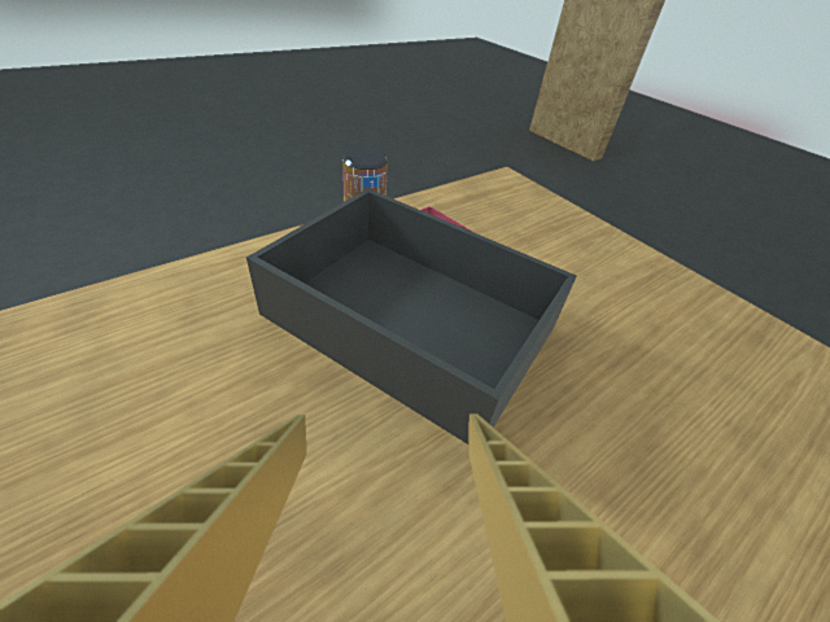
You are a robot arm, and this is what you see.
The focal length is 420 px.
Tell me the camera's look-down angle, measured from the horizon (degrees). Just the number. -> 43
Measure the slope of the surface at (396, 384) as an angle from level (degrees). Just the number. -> 90
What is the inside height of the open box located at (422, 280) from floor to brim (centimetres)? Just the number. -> 8.2
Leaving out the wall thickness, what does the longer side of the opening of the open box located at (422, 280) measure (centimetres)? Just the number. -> 30.1
